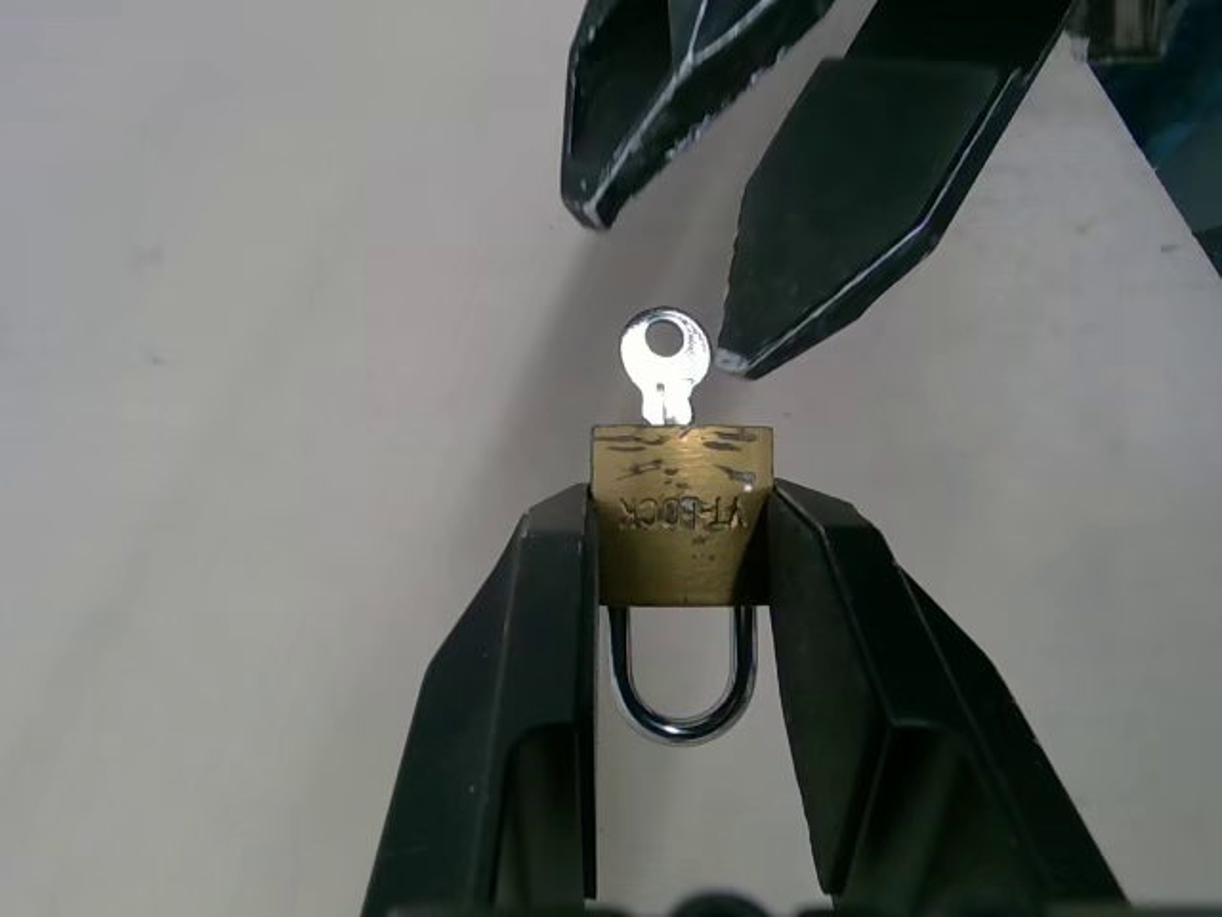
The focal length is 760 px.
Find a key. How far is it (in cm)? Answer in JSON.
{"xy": [663, 369], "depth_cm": 10.2}
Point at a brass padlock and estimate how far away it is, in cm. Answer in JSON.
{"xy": [682, 514], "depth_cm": 9.3}
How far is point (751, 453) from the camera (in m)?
0.095
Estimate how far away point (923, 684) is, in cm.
6.3
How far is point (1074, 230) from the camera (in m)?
0.221
